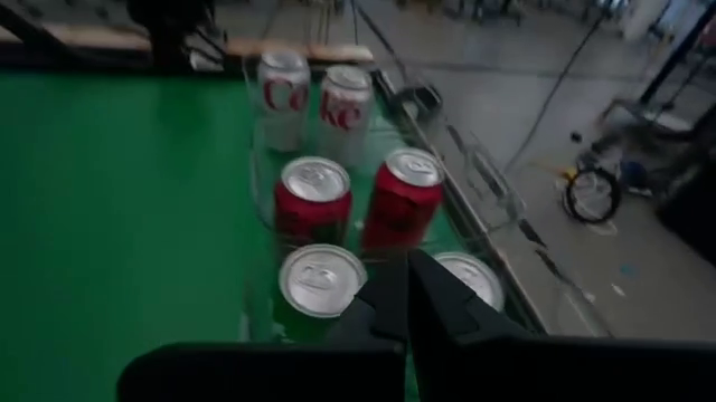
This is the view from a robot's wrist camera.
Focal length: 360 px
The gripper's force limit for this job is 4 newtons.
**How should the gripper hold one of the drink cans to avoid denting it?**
Gently, around its sides

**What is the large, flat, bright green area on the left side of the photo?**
A green tabletop surface

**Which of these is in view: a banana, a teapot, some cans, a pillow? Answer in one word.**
Cans

**Which of these is closer to the viewer: the point at 321,280 or point 97,91?**
the point at 321,280

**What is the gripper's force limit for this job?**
4 newtons

